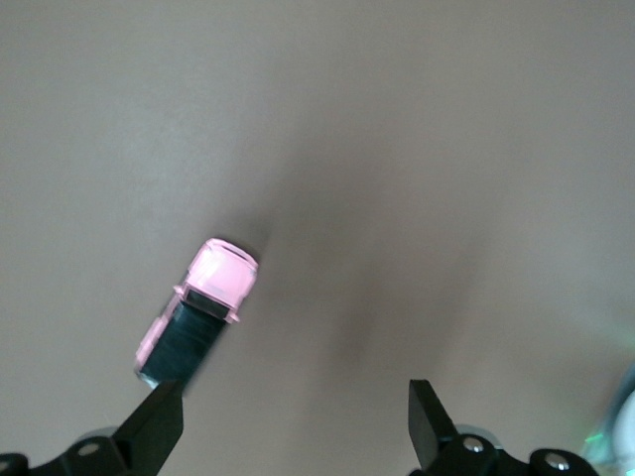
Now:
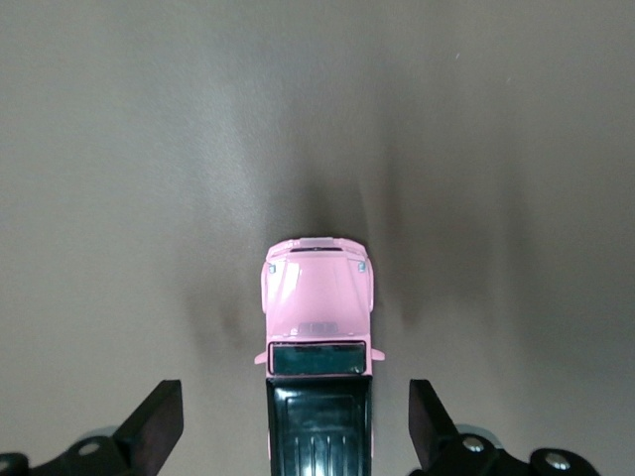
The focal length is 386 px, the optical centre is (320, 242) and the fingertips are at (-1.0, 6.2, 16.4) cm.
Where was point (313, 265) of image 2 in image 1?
[230, 260]
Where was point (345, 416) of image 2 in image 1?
[204, 334]
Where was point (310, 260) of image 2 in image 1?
[229, 256]
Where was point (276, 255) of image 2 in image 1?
[215, 244]
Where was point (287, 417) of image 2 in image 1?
[177, 321]
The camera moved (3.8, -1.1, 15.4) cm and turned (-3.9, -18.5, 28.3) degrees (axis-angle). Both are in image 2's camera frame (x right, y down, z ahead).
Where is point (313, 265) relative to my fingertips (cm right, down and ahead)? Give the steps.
In image 1: (230, 260)
Lens distortion: small
Corrected for the turn = (230, 260) rotated by (3.9, 18.5, -28.3) degrees = (364, 244)
Disparity in x = 364 − 313 = 51 px
Pixels from centre = 364 − 320 = 44 px
Depth = (focal length × move right − pixels from centre × move ahead) / disparity = (386 × 3.8 − 44 × 15.4) / 51 = (1466.8 − 677.6) / 51 = 789.2 / 51 = 15.5 cm
Right of the camera = (x − centre x) × depth / focal length = (313 − 320) × 15.5 / 386 = -0.3 cm
Down from the camera = (y − centre y) × depth / focal length = (265 − 242) × 15.5 / 386 = 0.9 cm
Offset = (right, down, depth) − fingertips = (-0.3, 0.9, 15.5) − (-1.0, 6.2, 16.4) = (0.7, -5.3, -0.9) cm
If I closed now, would that point be between the fingertips? no
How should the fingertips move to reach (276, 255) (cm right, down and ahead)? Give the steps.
In image 1: (215, 244)
Lens distortion: small
Corrected for the turn = (215, 244) rotated by (3.9, 18.5, -28.3) degrees = (344, 237)
Disparity in x = 344 − 276 = 68 px
Pixels from centre = 344 − 320 = 24 px
Depth = (focal length × move right − pixels from centre × move ahead) / disparity = (386 × 3.8 − 24 × 15.4) / 68 = (1466.8 − 369.6) / 68 = 1097.2 / 68 = 16.1 cm
Right of the camera = (x − centre x) × depth / focal length = (276 − 320) × 16.1 / 386 = -1.8 cm
Down from the camera = (y − centre y) × depth / focal length = (255 − 242) × 16.1 / 386 = 0.5 cm
Offset = (right, down, depth) − fingertips = (-1.8, 0.5, 16.1) − (-1.0, 6.2, 16.4) = (-0.8, -5.7, -0.3) cm
If I closed now, would that point be between the fingertips? no
